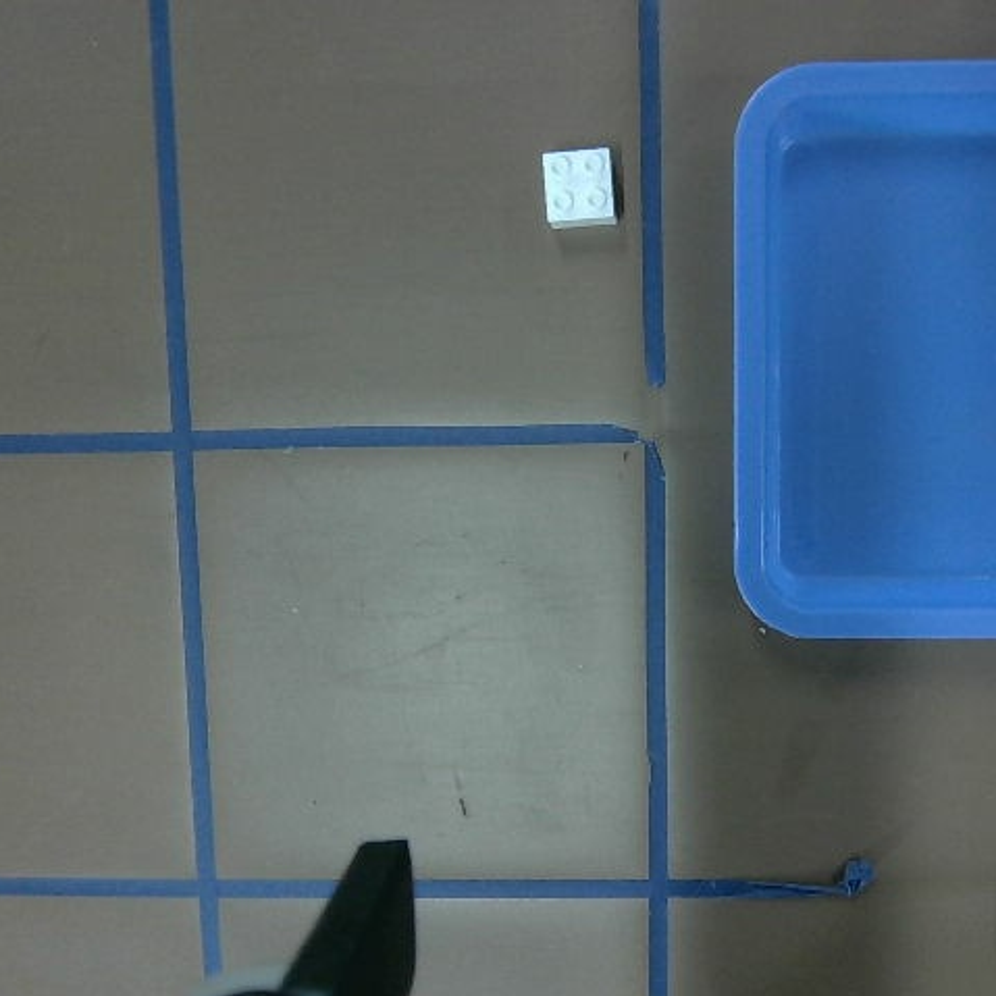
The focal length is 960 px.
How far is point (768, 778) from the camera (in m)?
0.50
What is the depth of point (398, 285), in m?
0.48
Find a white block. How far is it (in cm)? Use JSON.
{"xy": [579, 175], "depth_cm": 46.5}
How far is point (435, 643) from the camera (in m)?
0.50
